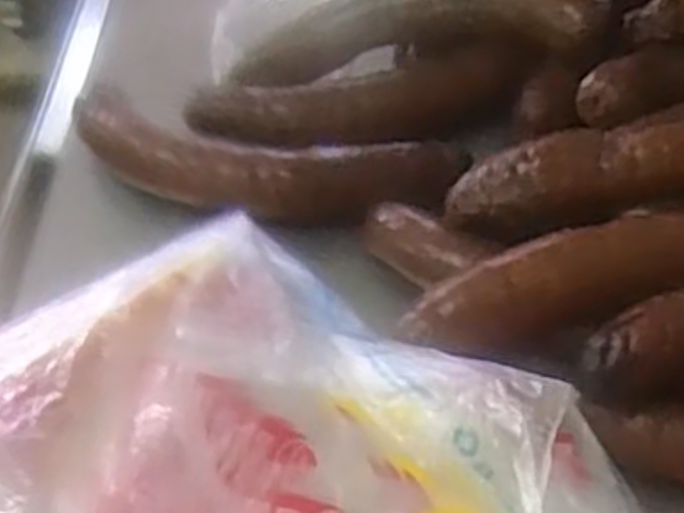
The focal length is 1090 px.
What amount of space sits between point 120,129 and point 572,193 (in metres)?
0.272

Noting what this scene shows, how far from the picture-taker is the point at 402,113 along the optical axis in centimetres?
63.8

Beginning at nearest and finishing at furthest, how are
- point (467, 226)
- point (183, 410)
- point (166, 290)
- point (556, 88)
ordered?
point (183, 410) < point (166, 290) < point (467, 226) < point (556, 88)

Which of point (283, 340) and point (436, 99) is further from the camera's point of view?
point (436, 99)

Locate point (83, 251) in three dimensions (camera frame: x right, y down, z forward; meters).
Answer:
(-0.149, -0.003, 0.632)

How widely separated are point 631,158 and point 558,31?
0.133 m

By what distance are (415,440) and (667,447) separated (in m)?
0.138

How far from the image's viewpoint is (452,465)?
397 millimetres

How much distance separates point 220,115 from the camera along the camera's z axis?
25.36 inches

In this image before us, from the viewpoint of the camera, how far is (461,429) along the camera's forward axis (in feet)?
1.315

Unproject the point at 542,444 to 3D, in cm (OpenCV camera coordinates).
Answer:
(7.9, 7.4, 42.7)

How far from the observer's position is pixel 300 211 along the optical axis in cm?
60.7

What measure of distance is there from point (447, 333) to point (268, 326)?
8.7 centimetres

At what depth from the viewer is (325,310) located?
0.516 meters

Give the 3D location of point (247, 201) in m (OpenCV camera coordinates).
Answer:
(-0.052, -0.030, 0.603)

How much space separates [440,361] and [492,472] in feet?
0.204

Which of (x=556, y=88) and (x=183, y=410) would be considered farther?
(x=556, y=88)

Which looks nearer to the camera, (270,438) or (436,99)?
(270,438)

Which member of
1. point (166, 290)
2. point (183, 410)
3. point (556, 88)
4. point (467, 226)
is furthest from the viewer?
point (556, 88)

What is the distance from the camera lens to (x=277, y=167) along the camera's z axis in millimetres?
597

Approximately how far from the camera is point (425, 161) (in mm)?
606

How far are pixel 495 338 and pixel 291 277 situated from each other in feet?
0.326

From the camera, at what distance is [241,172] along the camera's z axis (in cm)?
60.3
